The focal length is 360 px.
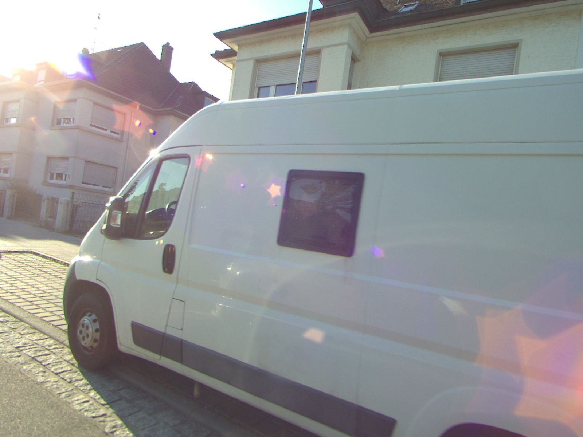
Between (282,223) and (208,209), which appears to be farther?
(208,209)

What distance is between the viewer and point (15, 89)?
21876mm

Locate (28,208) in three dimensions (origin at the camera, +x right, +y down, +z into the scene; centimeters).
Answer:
(-1064, -39, 1515)

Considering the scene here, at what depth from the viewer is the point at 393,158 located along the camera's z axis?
204 cm

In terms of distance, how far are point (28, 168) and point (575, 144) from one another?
26.4 metres

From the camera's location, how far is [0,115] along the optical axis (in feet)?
76.1

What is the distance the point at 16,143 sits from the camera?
21602 millimetres

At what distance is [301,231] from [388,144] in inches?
28.7

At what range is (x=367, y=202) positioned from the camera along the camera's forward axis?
206 cm

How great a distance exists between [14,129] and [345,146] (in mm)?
26076

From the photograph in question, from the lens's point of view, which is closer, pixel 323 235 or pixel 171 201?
pixel 323 235

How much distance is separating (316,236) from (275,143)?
0.70 meters

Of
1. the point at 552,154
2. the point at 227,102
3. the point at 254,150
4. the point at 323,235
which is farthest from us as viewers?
the point at 227,102

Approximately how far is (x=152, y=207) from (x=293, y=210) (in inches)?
52.4

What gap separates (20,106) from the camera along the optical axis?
21704 mm

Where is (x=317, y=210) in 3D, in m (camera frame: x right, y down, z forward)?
(0.17, -0.05, 2.26)

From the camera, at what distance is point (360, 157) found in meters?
2.13

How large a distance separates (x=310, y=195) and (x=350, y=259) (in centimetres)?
50

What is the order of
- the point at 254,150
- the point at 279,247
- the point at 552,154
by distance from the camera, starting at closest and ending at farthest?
the point at 552,154, the point at 279,247, the point at 254,150

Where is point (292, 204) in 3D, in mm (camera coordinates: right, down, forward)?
(7, -85, 2303)

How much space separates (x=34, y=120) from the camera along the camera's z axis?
21942mm

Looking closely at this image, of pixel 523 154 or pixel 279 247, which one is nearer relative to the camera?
pixel 523 154

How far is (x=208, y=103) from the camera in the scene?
289cm
